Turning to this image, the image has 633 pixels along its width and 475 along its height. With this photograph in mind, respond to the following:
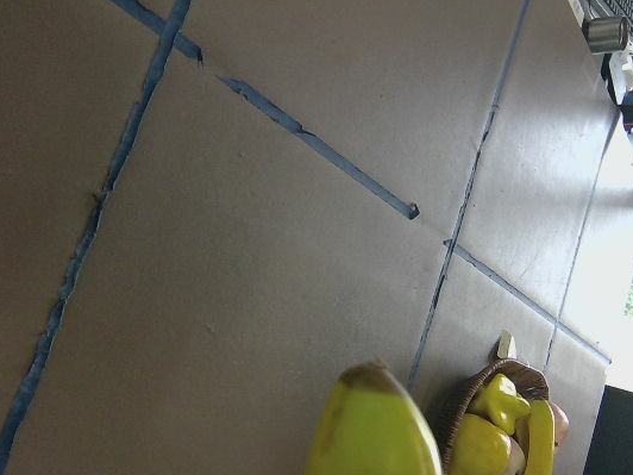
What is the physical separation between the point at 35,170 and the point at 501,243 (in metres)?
0.574

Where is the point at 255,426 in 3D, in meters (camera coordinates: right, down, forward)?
(-0.049, 0.150, 0.434)

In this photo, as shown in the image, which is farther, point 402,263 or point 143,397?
point 402,263

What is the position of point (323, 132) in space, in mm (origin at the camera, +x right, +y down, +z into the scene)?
(5, -84, 451)

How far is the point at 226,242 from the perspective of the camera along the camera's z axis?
1.287ft

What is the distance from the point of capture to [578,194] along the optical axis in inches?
35.70

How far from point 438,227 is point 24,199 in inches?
16.43

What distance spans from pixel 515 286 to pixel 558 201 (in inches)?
6.75

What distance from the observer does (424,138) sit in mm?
557

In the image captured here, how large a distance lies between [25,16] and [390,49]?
1.011 feet

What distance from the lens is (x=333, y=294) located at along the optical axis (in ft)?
1.592

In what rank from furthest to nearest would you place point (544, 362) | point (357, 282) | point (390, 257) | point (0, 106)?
point (544, 362) → point (390, 257) → point (357, 282) → point (0, 106)

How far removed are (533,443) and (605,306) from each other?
0.552 m

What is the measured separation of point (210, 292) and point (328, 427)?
10.83 inches

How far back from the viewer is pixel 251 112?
0.395 m

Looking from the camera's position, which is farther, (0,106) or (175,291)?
(175,291)

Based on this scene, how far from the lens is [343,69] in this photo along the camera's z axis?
45.9 centimetres

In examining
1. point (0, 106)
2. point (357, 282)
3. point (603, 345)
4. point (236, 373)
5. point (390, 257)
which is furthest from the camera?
point (603, 345)

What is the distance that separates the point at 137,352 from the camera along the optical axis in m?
0.351

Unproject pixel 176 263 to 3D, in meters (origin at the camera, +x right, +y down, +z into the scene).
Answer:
(-0.092, 0.017, 0.365)

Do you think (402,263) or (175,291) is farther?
(402,263)

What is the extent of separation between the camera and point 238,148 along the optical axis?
1.282 ft

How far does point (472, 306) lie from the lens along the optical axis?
682mm
